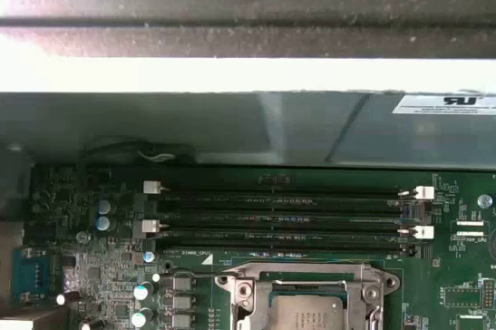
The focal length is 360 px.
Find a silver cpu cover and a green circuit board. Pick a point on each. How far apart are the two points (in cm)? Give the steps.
Silver cpu cover: pixel (339, 311), depth: about 19.3 cm
Green circuit board: pixel (464, 305), depth: about 19.9 cm
Offset in the image plane: about 7.1 cm
Depth offset = 19.9 - 19.3 = 0.6 cm
Distance = sqrt(offset in the image plane^2 + depth offset^2) = sqrt(7.1^2 + 0.6^2) = 7.1 cm
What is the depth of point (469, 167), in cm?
18.9
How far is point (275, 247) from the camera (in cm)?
19.7
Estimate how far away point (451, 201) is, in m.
0.201
